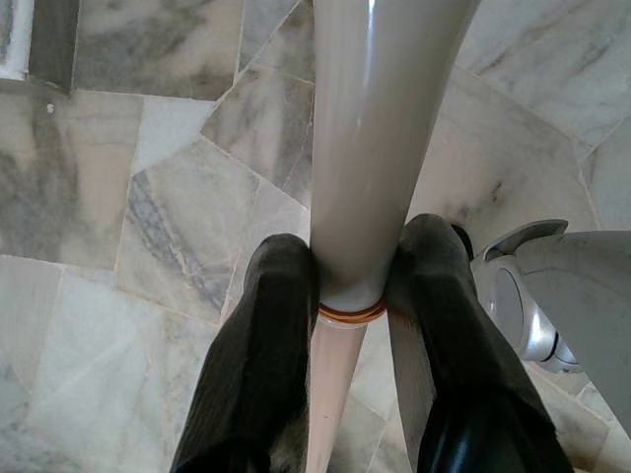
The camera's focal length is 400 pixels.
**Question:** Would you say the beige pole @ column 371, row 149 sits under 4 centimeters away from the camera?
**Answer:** no

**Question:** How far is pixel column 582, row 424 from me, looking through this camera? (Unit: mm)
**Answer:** ~640 millimeters

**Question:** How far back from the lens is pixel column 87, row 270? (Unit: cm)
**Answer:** ~76.0 centimeters

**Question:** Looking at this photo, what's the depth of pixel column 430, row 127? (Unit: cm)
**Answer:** ~7.3 centimeters

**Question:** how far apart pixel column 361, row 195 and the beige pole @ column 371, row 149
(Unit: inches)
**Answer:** ~0.4 inches

